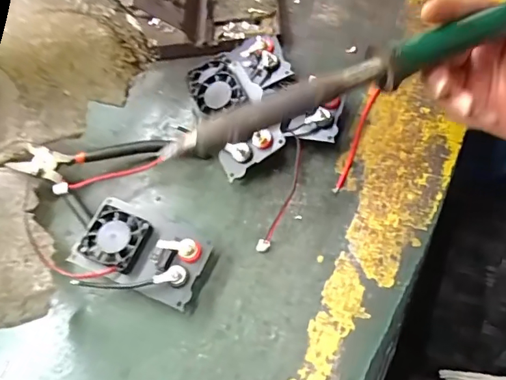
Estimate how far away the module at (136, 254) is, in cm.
35.0
